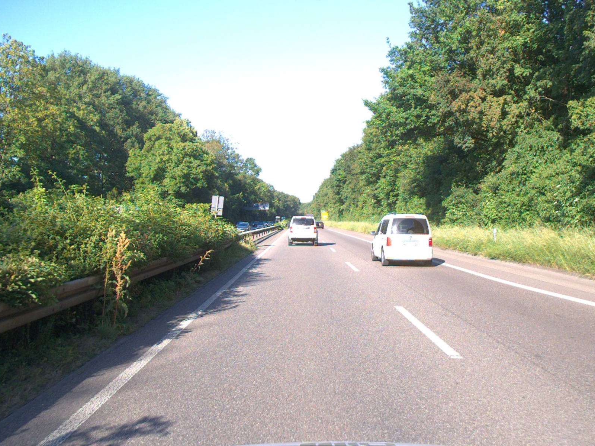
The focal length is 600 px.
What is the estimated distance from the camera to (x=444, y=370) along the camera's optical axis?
6.19 meters

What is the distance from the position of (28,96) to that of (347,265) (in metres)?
29.8

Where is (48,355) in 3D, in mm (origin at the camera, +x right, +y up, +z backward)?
(-2654, -1350, -6485)

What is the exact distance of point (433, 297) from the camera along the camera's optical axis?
39.4 ft

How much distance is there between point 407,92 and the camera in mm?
36963

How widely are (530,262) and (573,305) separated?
452 inches

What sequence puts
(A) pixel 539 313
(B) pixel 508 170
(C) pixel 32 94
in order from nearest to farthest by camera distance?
(A) pixel 539 313 < (B) pixel 508 170 < (C) pixel 32 94

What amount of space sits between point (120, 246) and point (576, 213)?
21.4 m

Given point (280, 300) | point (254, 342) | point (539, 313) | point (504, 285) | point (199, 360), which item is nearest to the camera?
point (199, 360)

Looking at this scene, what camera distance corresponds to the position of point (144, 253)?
8.68 metres

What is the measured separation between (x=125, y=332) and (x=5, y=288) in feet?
8.56

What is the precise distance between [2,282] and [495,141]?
35964 millimetres

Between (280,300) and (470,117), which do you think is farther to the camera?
(470,117)

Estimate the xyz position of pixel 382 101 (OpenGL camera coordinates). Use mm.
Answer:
(5532, 7494, -38645)

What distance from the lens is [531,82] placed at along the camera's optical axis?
3277 centimetres

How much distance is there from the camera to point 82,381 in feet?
18.6

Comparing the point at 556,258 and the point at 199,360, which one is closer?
the point at 199,360

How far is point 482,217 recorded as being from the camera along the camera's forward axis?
38.0 meters

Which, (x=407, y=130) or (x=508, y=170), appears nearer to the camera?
(x=508, y=170)

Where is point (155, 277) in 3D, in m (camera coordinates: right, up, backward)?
(-2.79, -1.02, -11.91)

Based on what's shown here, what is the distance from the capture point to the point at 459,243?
31.5m

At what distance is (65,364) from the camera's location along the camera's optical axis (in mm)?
6177

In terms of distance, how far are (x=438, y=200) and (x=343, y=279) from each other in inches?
1508
